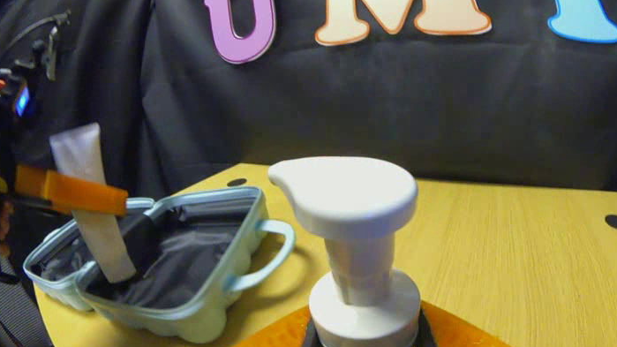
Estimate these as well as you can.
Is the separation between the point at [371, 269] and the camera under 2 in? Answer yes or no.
No.
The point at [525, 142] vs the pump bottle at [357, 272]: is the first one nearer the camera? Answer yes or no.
No.
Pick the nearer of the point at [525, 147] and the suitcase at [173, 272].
The suitcase at [173, 272].
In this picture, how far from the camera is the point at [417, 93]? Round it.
53 cm.
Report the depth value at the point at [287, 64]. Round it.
64 cm.
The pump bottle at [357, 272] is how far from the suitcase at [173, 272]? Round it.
41 cm.
